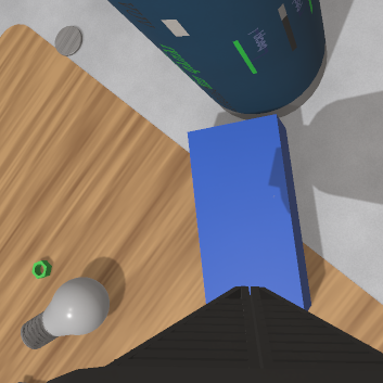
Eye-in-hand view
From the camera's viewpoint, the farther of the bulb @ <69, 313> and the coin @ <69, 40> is the coin.
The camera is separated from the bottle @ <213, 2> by 11.7 centimeters.
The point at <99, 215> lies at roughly 26.4 centimeters from the camera.
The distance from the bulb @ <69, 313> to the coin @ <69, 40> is 16.9 centimeters.
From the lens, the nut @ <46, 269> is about 26.7 centimeters away.
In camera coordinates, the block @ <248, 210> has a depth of 20.0 centimeters.
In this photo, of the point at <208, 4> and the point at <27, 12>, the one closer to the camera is the point at <208, 4>.
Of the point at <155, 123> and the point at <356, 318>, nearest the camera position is the point at <356, 318>.
